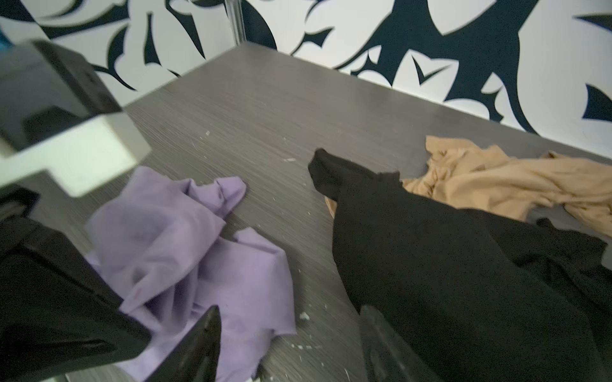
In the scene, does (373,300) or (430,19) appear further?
(430,19)

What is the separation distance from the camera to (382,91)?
20.53 inches

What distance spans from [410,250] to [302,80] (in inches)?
19.82

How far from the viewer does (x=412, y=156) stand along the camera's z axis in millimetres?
391

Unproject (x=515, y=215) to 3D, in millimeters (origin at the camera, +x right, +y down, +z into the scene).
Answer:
(306, 29, 294)

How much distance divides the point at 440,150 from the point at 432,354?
0.329m

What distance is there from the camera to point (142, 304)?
134mm

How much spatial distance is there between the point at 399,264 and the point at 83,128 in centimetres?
21.6

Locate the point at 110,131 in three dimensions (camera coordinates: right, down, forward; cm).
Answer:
(-6.8, -2.1, 8.0)

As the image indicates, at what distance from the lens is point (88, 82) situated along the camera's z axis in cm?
8.0

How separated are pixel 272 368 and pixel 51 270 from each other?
8.07 inches

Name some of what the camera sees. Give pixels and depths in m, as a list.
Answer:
- tan-beige cloth [496, 185]: 0.290 m
- black cloth [447, 281]: 0.170 m

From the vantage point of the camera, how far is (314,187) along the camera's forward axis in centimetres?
35.6

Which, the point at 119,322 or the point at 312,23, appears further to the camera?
the point at 312,23

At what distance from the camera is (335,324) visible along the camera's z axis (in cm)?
24.3

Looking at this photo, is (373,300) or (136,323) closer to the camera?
(136,323)

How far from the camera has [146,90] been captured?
601 millimetres

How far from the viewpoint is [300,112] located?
480mm
